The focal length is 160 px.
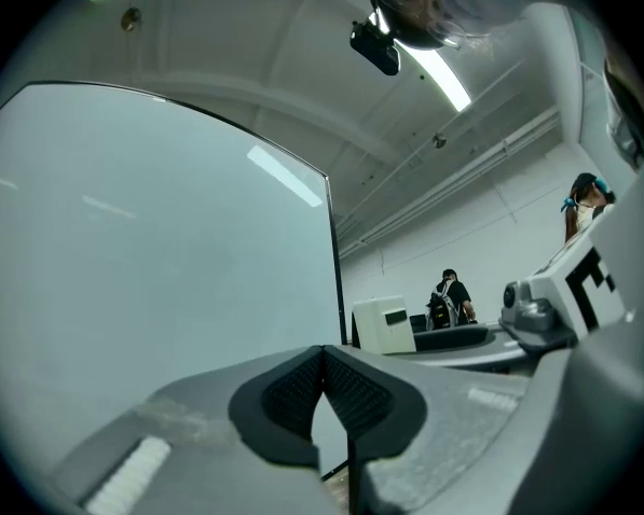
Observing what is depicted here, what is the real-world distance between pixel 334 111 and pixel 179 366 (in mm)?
3034

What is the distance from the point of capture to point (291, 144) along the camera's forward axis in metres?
2.528

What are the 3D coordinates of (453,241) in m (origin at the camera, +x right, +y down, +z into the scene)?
(2.277, -0.278, 2.395)

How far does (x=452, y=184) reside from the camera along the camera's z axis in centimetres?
194.9

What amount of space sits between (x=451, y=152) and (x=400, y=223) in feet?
5.458

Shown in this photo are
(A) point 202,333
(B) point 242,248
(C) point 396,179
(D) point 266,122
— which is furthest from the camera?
(C) point 396,179

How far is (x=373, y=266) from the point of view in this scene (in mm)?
3702

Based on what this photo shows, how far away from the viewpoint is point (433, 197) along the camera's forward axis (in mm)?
2250

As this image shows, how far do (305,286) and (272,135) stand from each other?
299.8 centimetres

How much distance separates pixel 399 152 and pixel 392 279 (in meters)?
2.503

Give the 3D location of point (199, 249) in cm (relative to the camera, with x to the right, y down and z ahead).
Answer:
(-21.8, -1.5, 24.7)

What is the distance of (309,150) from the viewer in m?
2.648

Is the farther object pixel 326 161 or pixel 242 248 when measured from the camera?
pixel 326 161

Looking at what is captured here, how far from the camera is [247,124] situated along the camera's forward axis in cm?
206.5

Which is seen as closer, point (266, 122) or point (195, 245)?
point (195, 245)

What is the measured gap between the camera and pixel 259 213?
0.357 metres

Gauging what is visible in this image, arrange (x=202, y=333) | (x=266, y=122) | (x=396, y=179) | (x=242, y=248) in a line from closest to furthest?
(x=202, y=333)
(x=242, y=248)
(x=266, y=122)
(x=396, y=179)

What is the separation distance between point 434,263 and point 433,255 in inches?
5.57

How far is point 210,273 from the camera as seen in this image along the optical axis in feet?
0.823

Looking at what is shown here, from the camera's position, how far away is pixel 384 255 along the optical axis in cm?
351.7

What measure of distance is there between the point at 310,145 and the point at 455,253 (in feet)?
10.298

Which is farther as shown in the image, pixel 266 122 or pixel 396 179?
pixel 396 179

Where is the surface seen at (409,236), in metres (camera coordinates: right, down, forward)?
(1.778, -0.431, 3.097)
